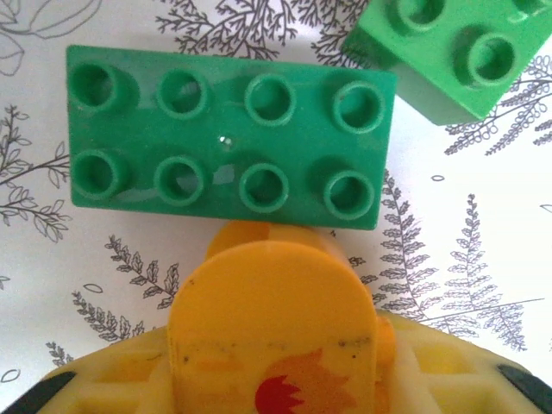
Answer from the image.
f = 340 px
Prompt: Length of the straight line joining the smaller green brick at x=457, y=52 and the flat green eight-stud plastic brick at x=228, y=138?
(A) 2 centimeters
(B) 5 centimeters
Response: B

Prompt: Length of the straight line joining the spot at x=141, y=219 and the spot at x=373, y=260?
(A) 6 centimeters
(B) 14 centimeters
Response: A

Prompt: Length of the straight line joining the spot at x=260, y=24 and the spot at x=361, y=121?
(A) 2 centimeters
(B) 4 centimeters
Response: B

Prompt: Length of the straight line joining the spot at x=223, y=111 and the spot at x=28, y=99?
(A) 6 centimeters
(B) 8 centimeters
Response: A

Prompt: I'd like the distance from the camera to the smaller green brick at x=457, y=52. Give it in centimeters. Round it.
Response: 6 centimeters.

